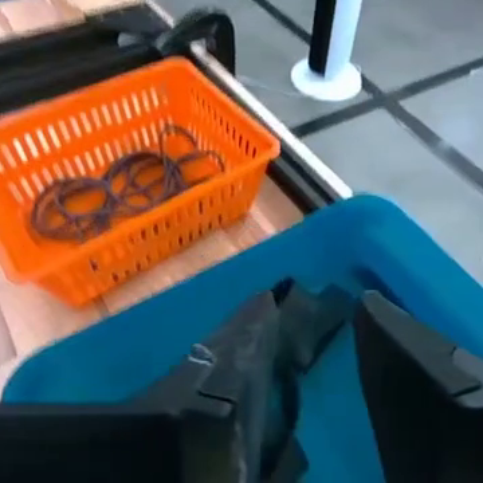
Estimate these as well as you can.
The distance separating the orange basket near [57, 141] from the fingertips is 0.232 metres.
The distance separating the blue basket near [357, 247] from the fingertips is 0.137 metres.
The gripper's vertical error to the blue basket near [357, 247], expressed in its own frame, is 0.034 metres down.
